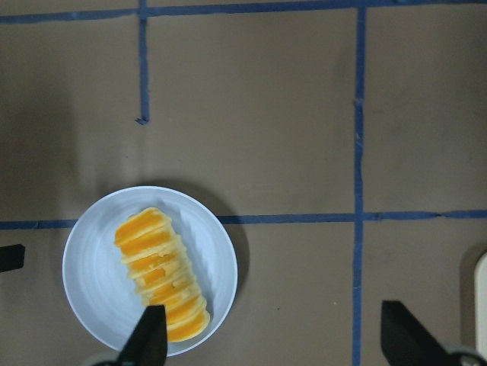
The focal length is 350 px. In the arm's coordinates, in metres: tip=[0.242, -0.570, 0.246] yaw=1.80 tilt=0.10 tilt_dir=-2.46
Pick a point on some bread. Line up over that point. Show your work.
Bread: at (161, 275)
Spot straight below the gripper: (265, 226)
Offset right in the picture ≈ -0.112 m
Offset up in the picture ≈ -0.045 m
Picture right, in the arm's axes = (cos(yaw), sin(yaw)) = (cos(1.80), sin(1.80)) = (-0.227, 0.974)
Picture up, in the arm's axes = (-sin(yaw), cos(yaw)) = (-0.974, -0.227)
Move = offset right × picture right + offset up × picture up = -0.112 × (-0.227, 0.974) + (-0.045) × (-0.974, -0.227) = (0.069, -0.099) m
Goal = tip + move = (0.242, -0.570) + (0.069, -0.099) = (0.311, -0.669) m
Distance to move = √(0.069² + (-0.099)²) = 0.121 m
Lined up before the move (within 0.02 m)? 0.121 ≥ 0.02, so no
